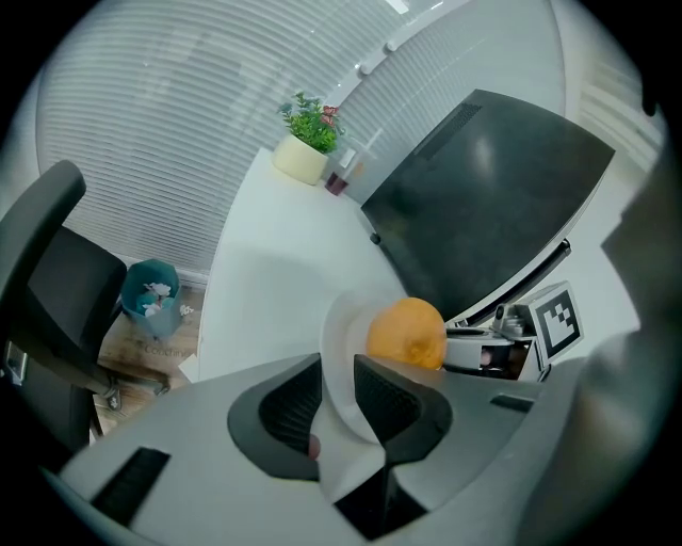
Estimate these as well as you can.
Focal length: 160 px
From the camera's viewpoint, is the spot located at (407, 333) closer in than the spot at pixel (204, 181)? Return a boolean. true
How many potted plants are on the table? There is one potted plant.
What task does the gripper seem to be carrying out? Handling a white dish or picking up fruit
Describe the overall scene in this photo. A fisheye view looks past a gripper with black fingers toward a white table holding an orange, round fruit, a white dish, a potted plant with flowers and a large black screen. A black office chair and a blue-green waste bin stand on the wood-look floor to the left. Behind the table are glass panels with closed blinds.
